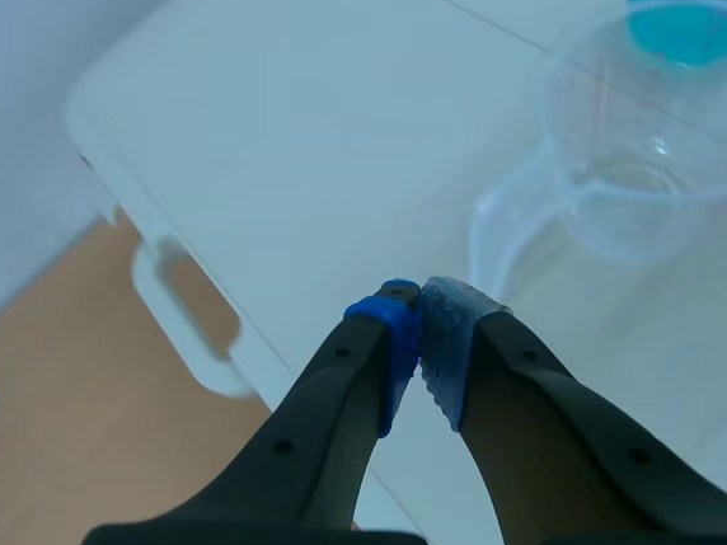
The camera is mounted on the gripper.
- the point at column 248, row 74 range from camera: 391 mm
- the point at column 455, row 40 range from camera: 344 mm
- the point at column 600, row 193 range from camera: 264 mm
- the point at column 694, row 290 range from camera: 229 mm
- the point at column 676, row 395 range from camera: 212 mm
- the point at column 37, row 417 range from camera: 588 mm
